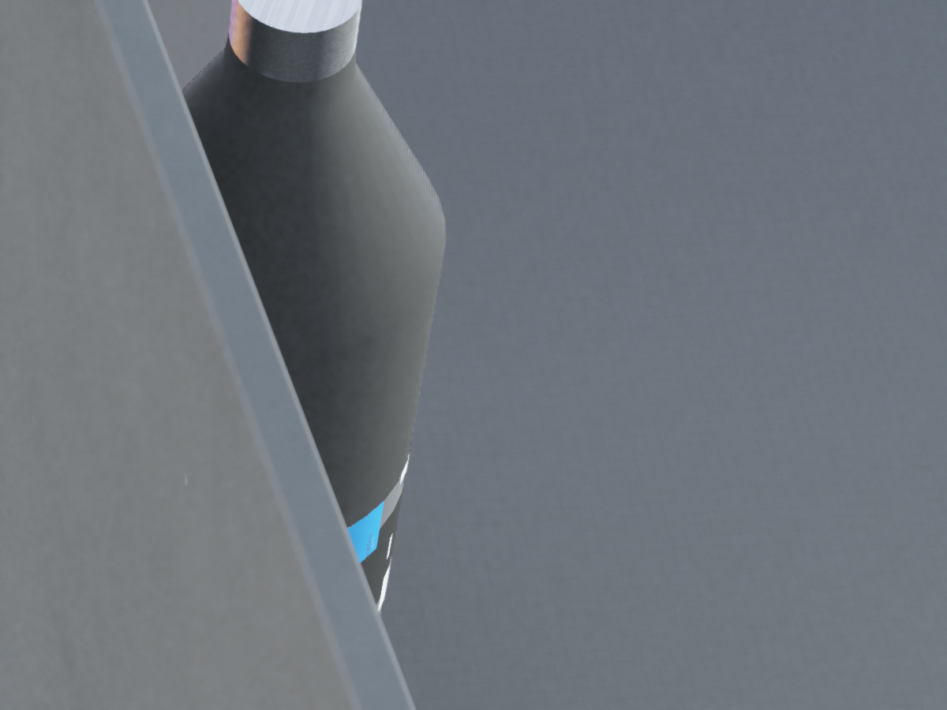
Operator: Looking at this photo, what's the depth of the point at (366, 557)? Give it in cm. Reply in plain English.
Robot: The depth of the point at (366, 557) is 88 centimetres.
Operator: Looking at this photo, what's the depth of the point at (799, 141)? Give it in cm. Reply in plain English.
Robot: The depth of the point at (799, 141) is 218 centimetres.
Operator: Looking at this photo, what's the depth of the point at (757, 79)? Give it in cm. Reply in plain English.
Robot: The depth of the point at (757, 79) is 222 centimetres.
